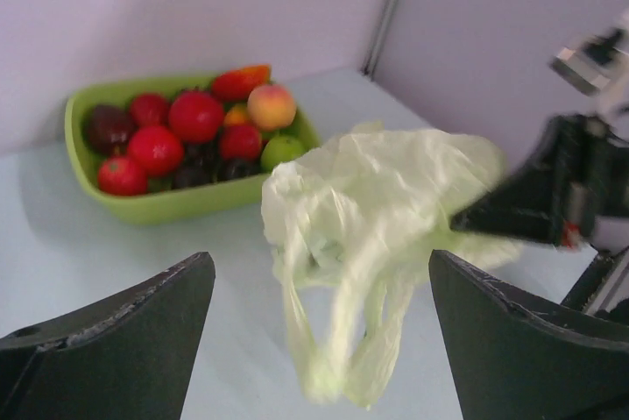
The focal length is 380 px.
### I need the 3D location of the green apple in the camera's coordinate frame (x right, y down, z forward). What is it in cm?
(-6.4, -10.0, 60.3)

### What is the position of the peach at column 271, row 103 expressed in the camera frame? Axes: x right, y down, z forward. Answer in cm.
(-8.8, -17.8, 62.3)

